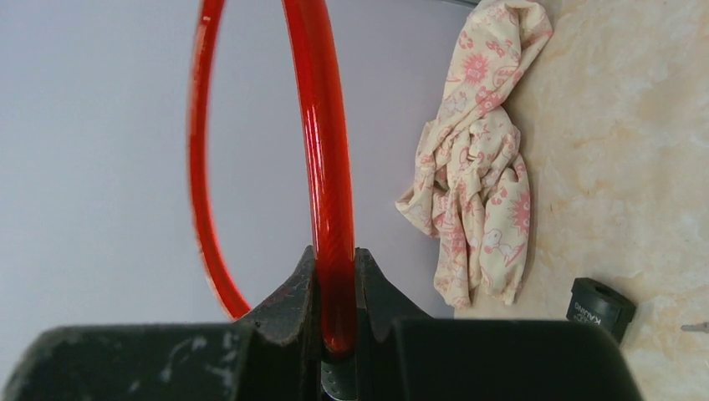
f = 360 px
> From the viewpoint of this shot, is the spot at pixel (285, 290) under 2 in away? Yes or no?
No.
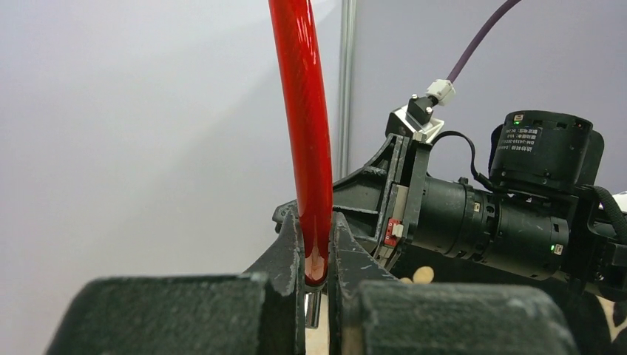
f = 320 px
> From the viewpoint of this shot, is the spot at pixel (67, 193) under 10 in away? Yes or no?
No.
